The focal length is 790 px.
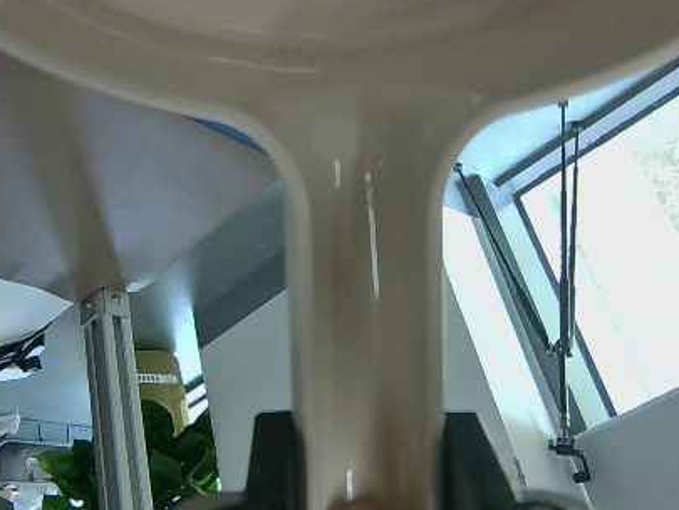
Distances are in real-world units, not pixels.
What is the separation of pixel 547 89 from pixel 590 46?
0.068 feet

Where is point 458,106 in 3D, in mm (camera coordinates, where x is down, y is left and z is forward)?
(-29, -23, 155)

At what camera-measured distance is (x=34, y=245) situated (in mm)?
595

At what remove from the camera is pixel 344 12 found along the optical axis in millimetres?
201

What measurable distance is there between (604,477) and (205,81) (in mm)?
1657

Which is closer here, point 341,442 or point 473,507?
point 473,507

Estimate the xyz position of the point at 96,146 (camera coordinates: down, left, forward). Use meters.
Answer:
(-0.073, 0.164, 0.523)

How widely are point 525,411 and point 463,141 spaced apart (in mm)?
1623

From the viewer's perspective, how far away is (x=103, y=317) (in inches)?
25.91

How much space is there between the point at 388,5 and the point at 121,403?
1.639 ft

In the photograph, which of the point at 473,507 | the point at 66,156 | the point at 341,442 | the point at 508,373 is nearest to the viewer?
the point at 473,507

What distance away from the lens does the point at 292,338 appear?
152 millimetres

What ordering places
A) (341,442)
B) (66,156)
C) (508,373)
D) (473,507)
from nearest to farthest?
(473,507)
(341,442)
(66,156)
(508,373)

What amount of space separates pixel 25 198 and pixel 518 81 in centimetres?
46.6

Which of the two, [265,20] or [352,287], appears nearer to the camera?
[352,287]

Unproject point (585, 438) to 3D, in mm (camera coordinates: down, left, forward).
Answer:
(390, -523, 1680)

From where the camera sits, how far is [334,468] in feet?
0.487

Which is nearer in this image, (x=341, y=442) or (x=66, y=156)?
(x=341, y=442)

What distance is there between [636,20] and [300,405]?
106mm

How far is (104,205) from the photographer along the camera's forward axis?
22.72 inches

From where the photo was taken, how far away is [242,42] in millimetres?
197

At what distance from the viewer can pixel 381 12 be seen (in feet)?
0.661

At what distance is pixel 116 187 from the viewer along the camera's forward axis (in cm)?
56.2
